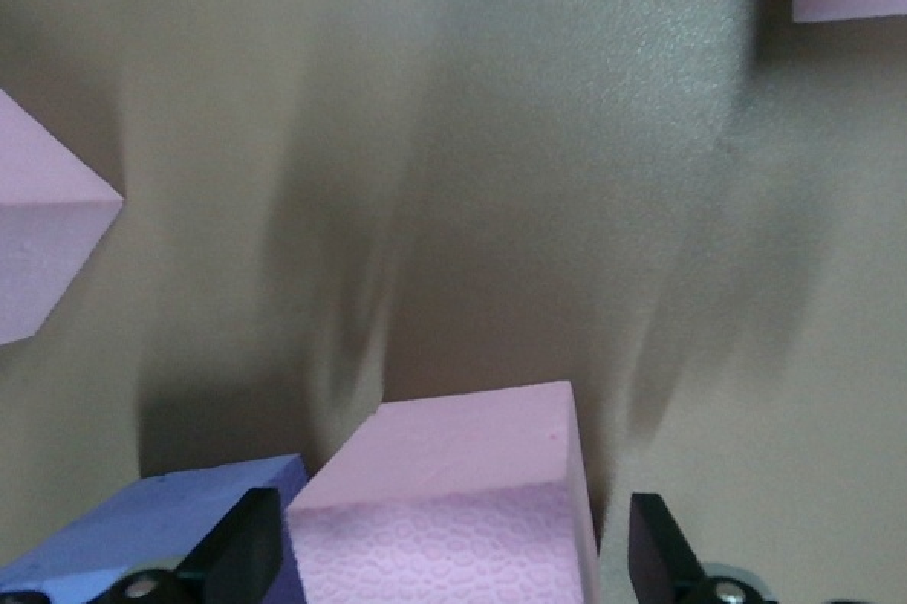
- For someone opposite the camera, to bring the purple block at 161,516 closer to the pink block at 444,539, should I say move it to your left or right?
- Left.
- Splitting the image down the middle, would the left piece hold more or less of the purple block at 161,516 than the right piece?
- More.
